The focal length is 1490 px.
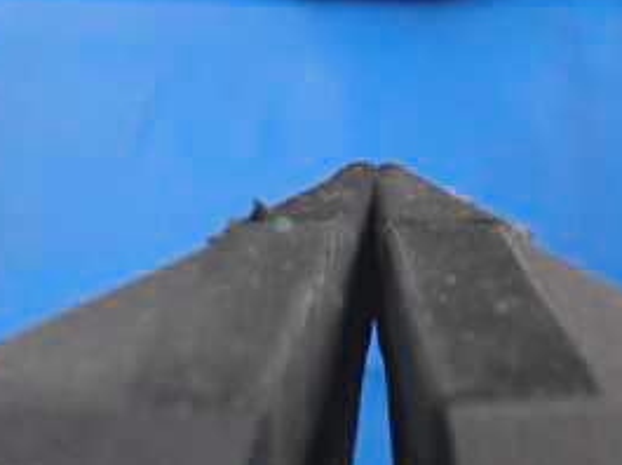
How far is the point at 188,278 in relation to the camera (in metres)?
0.089

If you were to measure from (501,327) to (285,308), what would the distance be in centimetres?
1.2

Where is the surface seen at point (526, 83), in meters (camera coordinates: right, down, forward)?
(0.094, -0.065, 0.648)

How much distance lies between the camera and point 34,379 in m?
0.068

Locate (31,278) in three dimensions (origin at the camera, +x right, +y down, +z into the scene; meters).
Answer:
(-0.101, 0.016, 0.547)

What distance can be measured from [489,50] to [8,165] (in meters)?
0.219

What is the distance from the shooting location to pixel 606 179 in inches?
23.54

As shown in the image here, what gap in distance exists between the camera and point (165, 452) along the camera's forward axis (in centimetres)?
6.2

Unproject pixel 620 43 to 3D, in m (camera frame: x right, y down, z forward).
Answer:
(0.141, -0.086, 0.671)

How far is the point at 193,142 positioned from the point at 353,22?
0.116 m

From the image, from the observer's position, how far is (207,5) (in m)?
0.691

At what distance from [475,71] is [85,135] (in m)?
0.172

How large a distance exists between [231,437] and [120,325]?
17 millimetres

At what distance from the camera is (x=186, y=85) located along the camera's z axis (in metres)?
0.643

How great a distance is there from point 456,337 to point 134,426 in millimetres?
20

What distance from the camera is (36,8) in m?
0.685

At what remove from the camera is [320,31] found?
680mm

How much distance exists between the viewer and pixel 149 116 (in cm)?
62.5
